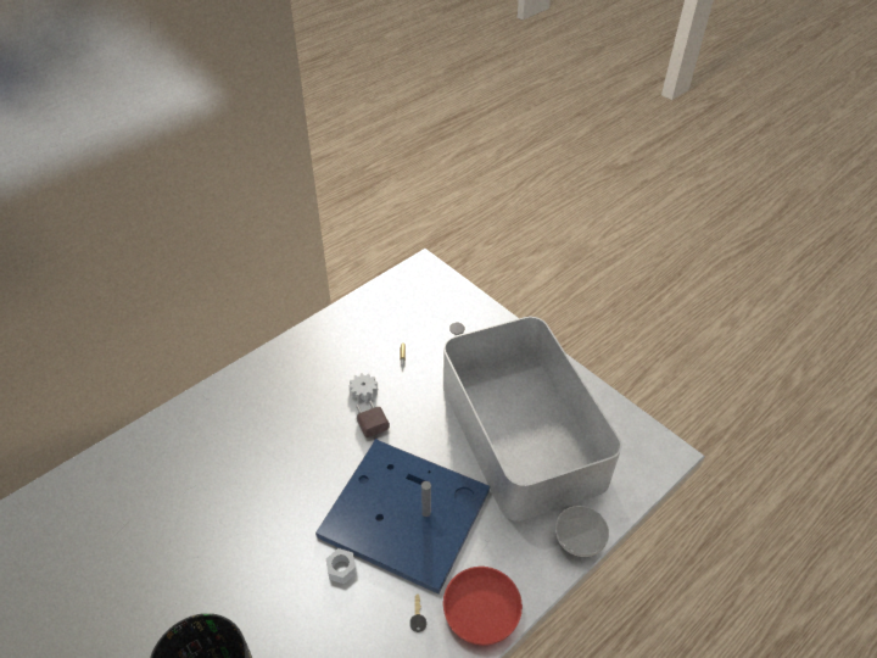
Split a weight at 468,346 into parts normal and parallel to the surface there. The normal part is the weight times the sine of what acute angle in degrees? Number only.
0
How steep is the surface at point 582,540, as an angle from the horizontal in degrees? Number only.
0
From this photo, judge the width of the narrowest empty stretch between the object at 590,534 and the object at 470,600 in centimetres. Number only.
8
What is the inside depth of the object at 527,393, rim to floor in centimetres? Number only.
8
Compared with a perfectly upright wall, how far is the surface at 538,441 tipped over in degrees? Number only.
90
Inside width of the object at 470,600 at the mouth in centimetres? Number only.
9
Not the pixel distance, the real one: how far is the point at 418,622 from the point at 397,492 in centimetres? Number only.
16
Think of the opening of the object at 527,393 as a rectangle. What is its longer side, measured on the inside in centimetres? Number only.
24
